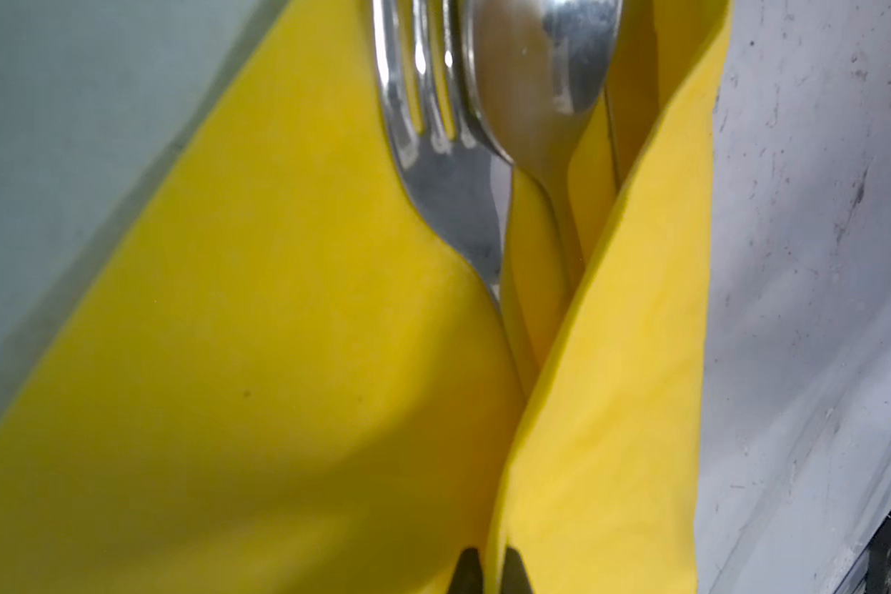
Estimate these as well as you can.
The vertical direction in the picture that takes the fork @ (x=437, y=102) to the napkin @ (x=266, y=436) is down.
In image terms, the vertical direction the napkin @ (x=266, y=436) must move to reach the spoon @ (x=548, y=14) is up.
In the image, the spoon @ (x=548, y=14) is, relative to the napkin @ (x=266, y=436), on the right.
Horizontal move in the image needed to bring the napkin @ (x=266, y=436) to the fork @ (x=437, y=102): right.
